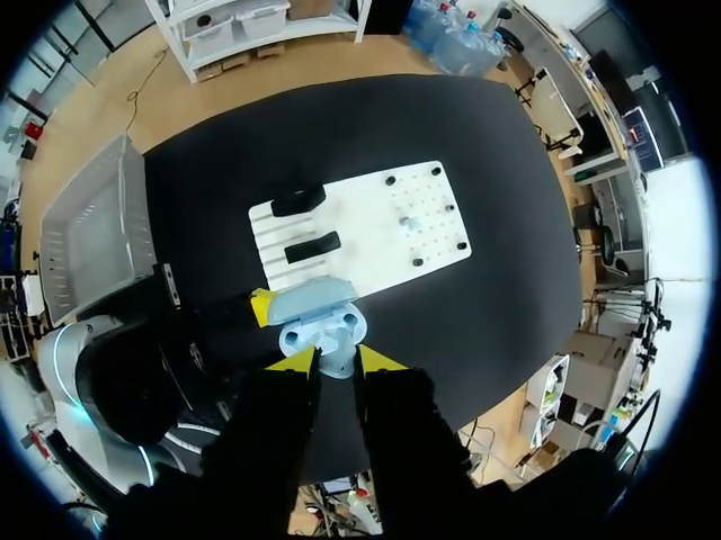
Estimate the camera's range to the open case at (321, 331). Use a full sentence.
The camera is separated from the open case at (321, 331) by 12.4 centimetres.

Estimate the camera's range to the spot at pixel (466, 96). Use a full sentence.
The camera is separated from the spot at pixel (466, 96) by 35.2 centimetres.

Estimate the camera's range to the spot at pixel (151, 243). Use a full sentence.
The camera is separated from the spot at pixel (151, 243) by 27.6 centimetres.

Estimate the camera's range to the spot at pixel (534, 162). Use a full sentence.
The camera is separated from the spot at pixel (534, 162) by 37.3 centimetres.

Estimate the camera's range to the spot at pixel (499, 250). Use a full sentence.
The camera is separated from the spot at pixel (499, 250) by 34.8 centimetres.

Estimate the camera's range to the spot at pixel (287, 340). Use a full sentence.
The camera is separated from the spot at pixel (287, 340) by 12.9 centimetres.

